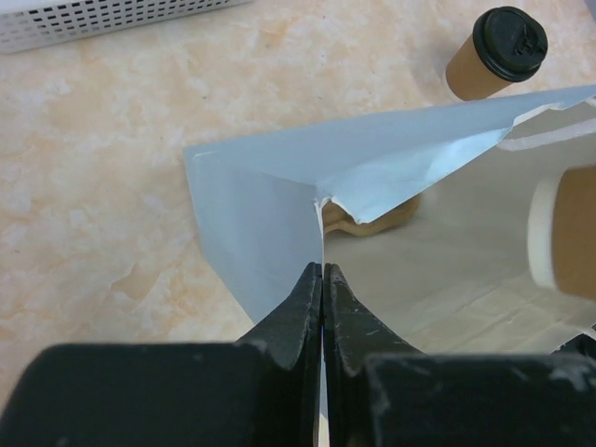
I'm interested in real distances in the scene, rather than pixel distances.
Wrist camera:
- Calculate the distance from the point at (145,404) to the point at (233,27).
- Approximately 49.1 centimeters.
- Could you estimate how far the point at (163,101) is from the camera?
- Somewhere near 42.1 centimeters.
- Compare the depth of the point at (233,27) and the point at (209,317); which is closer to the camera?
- Looks like the point at (209,317).
